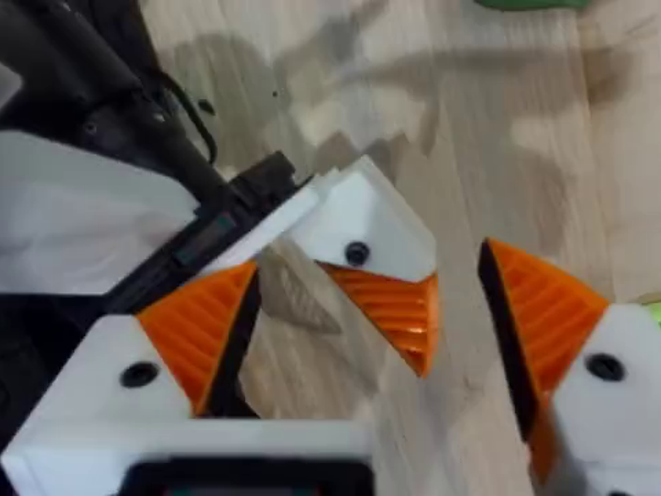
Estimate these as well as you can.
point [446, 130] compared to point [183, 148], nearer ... Point [183, 148]
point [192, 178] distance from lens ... 216 mm
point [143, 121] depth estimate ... 213 mm
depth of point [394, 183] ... 371 mm
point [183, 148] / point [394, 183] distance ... 186 mm
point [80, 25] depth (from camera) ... 217 mm
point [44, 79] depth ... 191 mm
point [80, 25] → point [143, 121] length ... 51 mm
